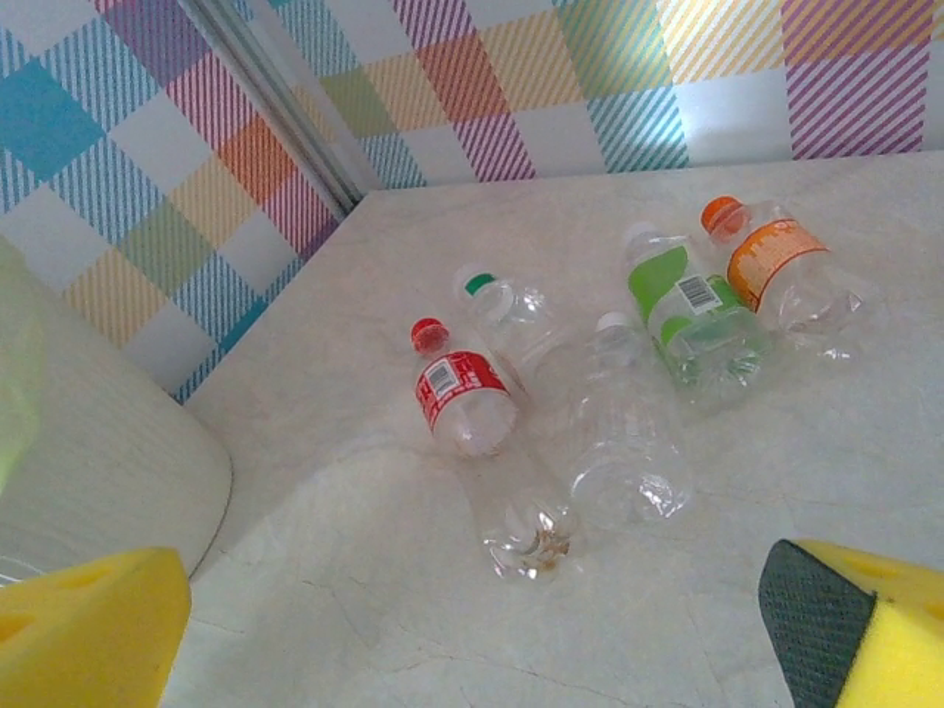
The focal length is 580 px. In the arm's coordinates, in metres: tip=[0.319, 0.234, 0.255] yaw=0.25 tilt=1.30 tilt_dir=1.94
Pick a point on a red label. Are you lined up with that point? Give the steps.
Red label: pixel (460, 372)
Where the gripper would land if it went straight down: below the image
Gap right in the image ≈ -0.087 m
Gap up in the image ≈ 0.243 m
Image right, in the arm's axes = (cos(yaw), sin(yaw)) = (cos(0.25), sin(0.25)) = (0.969, 0.247)
Image up, in the arm's axes = (-sin(yaw), cos(yaw)) = (-0.247, 0.969)
Move = gap right * image right + gap up * image up = -0.087 * (0.969, 0.247) + 0.243 * (-0.247, 0.969) = (-0.144, 0.214) m
Target = tip + move = (0.319, 0.234) + (-0.144, 0.214) = (0.175, 0.448) m
Distance to move = sqrt((-0.144)^2 + 0.214^2) = 0.258 m
Lined up (within 0.02 m)? 0.258 >= 0.02, so no
